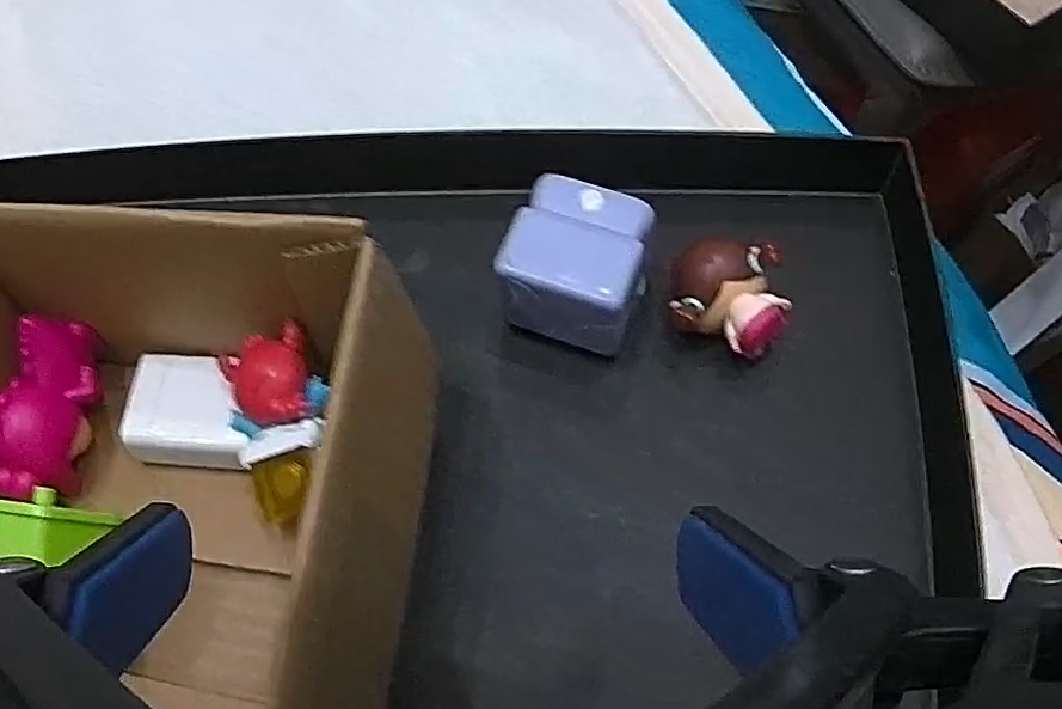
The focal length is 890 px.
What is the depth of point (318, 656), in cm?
19.0
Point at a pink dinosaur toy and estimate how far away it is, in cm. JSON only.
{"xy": [36, 411], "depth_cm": 27.6}
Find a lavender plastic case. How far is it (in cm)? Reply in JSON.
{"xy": [572, 268], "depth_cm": 27.6}
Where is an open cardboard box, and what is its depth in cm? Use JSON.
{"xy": [370, 399], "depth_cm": 22.2}
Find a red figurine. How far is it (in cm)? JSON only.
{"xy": [269, 381], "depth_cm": 26.8}
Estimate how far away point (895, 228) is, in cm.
30.6
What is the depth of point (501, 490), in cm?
28.9
